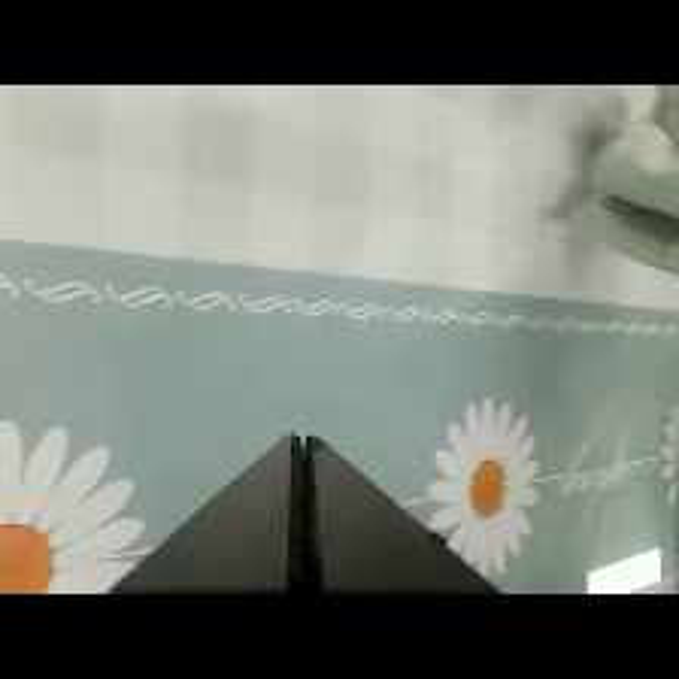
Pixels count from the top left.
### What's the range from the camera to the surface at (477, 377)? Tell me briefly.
470 millimeters from the camera.

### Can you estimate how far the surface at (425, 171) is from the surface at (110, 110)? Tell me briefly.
197 millimeters or so.

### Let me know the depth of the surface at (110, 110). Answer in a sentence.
It's about 308 millimeters away.

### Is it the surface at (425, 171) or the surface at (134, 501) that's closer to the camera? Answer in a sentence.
It looks like the surface at (134, 501) is nearer.

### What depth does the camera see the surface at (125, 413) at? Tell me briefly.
Roughly 317 millimeters from the viewpoint.

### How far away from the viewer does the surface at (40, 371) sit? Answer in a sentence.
The depth is 293 millimeters.

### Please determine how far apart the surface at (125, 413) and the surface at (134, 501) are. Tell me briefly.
About 39 millimeters apart.

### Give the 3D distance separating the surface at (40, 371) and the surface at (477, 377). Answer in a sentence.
It comes to 279 millimeters.

